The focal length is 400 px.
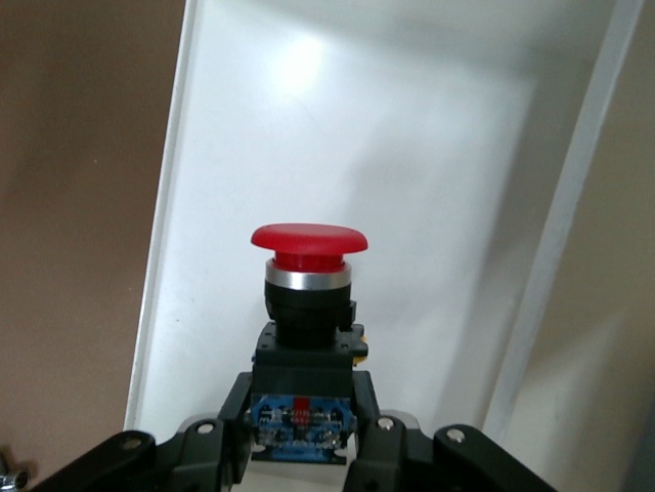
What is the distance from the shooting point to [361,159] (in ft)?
0.648

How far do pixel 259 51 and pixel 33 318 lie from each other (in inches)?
13.66

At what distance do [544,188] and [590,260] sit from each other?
0.042 m

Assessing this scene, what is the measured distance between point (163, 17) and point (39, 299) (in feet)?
0.910

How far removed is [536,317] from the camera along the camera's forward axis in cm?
19.7

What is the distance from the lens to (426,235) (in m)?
0.204

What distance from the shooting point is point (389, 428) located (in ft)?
0.372

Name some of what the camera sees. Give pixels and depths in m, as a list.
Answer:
- red button (309,293): 0.128 m

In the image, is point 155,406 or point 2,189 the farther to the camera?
point 2,189

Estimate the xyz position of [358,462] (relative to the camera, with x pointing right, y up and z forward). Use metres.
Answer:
(0.007, -0.050, 0.092)

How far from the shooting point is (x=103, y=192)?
34.9cm

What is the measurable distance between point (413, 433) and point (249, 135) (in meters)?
0.149

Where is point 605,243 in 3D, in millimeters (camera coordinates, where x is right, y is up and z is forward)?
(131, 2, 187)

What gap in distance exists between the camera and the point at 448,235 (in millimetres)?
204

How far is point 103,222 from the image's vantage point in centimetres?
35.4

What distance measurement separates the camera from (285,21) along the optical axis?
186 mm

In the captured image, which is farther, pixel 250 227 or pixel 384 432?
pixel 250 227

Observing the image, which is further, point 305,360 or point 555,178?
point 555,178
